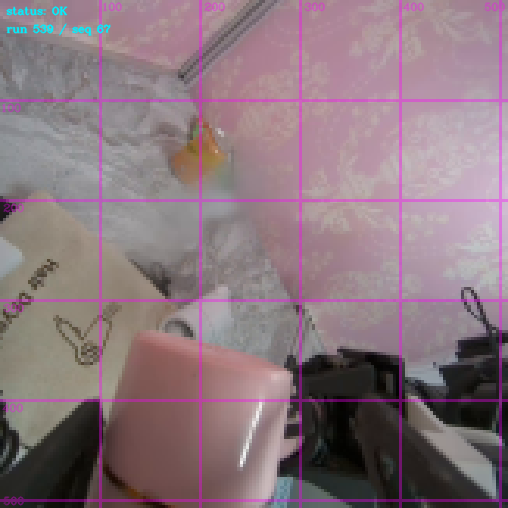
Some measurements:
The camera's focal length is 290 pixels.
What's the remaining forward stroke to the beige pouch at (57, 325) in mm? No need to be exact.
Close to 179 millimetres.
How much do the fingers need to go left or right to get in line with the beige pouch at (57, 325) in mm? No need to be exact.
188 millimetres to the left to line up with the beige pouch at (57, 325).
